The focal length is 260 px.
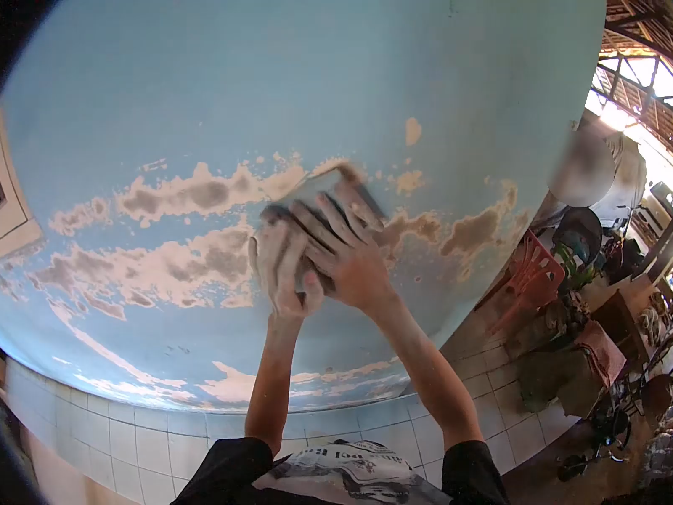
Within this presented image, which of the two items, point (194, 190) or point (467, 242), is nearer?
point (194, 190)

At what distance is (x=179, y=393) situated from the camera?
2.743 feet

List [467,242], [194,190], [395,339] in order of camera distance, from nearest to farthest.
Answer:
[194,190]
[395,339]
[467,242]

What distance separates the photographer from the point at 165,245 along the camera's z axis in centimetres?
29.8

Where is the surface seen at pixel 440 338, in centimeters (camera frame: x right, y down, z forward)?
(29.1, 24.5, 66.4)

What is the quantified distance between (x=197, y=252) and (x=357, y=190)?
23.0 centimetres

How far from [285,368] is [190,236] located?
0.756 ft

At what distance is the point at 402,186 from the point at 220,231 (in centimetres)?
22.8

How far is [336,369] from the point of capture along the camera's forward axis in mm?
731

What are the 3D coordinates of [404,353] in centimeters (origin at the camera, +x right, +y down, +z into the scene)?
(9.0, 13.7, 32.3)

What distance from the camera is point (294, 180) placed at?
26.6 centimetres

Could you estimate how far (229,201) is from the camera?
0.27 meters

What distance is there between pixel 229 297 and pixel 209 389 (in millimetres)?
664

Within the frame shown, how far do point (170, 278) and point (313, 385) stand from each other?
2.146ft

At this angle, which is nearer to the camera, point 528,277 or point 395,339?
point 395,339

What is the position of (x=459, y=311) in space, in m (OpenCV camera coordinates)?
(0.300, 0.145, 0.571)

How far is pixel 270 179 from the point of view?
0.853 feet

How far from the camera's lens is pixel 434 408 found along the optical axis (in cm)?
31.1

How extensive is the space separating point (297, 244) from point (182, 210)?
5.88 inches

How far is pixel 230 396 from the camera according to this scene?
861 mm

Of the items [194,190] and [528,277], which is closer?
[194,190]

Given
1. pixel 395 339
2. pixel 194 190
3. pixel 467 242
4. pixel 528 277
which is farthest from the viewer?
pixel 528 277

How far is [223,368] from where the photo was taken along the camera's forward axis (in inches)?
24.38
